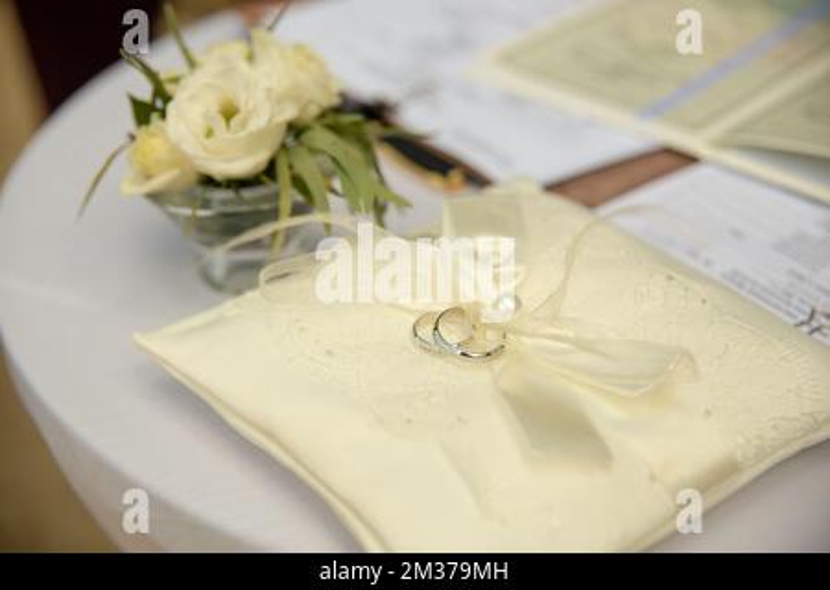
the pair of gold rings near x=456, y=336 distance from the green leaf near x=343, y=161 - 4 in
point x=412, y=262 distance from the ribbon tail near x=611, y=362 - 4 in
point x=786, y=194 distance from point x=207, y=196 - 11 in
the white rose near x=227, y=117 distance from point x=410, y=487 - 8 in
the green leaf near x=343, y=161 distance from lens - 25 in
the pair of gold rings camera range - 23 in
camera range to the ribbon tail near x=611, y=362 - 22 in
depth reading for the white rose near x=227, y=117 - 25 in
